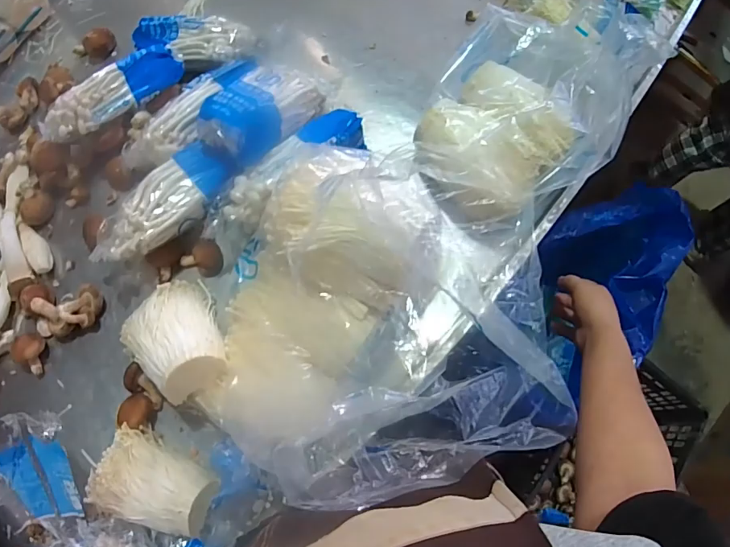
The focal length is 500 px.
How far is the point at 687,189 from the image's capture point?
5.080 ft

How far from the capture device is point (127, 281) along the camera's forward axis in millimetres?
555

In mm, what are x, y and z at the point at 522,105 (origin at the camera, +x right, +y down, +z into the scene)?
(179, -189, 513)

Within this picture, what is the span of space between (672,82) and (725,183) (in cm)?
41.4

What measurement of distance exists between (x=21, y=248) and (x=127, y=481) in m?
0.343

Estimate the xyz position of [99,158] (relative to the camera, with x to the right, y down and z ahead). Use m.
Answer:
(-0.345, -0.163, 0.577)

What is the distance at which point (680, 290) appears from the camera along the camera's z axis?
144.5 centimetres

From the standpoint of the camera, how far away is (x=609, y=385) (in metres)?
0.421

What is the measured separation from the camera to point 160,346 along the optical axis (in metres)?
0.433

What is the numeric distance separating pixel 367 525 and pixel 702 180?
1.874 m

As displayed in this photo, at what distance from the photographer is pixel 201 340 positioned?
440 mm

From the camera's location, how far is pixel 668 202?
65.3 centimetres

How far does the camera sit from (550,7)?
59.5 cm

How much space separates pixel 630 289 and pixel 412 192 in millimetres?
450

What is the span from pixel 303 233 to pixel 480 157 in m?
0.227

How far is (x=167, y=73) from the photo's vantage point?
0.558 meters

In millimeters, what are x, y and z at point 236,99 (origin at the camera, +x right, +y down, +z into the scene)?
(-132, -191, 496)
